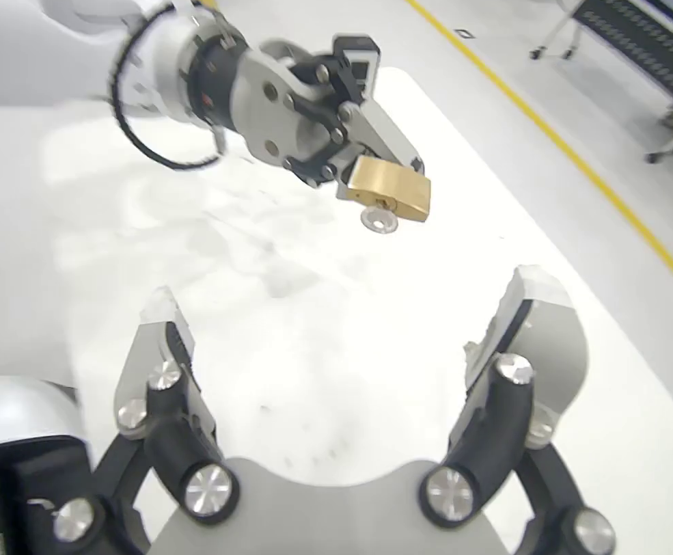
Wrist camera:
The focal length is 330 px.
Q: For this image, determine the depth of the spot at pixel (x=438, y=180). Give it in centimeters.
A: 48.8 cm
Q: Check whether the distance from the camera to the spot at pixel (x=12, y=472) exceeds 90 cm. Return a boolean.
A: false
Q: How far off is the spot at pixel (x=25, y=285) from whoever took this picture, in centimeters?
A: 103.7 cm
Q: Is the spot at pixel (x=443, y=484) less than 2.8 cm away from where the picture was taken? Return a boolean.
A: false
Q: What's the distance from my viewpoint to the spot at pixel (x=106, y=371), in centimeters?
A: 29.8 cm
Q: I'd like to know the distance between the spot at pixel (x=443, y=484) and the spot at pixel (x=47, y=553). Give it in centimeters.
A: 76.9 cm
